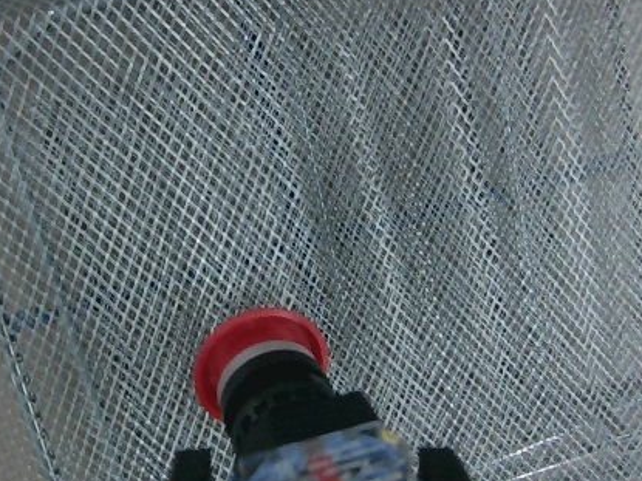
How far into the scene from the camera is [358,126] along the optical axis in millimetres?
271

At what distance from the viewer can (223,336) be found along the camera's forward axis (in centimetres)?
25.0

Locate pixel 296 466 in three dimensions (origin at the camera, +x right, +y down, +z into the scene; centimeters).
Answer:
(-0.6, 5.2, 16.6)

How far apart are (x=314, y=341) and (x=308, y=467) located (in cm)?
9.0

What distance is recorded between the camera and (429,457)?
5.98 inches

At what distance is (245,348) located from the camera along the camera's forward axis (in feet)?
0.788

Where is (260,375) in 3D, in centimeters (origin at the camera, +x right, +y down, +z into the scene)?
(-1.9, 4.2, 22.4)

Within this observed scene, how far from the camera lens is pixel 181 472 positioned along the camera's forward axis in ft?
0.469

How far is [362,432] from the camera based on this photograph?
174 millimetres

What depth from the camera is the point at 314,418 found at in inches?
7.40

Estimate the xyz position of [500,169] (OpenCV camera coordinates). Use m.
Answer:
(0.070, -0.028, 0.287)

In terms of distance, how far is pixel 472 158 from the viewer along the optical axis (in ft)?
0.933

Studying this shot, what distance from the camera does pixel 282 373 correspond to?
221mm
